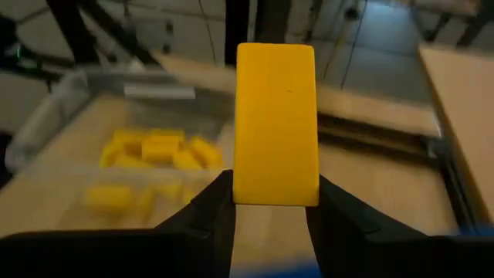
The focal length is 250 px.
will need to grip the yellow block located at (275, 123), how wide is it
3.0 centimetres or so.

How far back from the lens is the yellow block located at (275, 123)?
It's about 9.0 centimetres away.

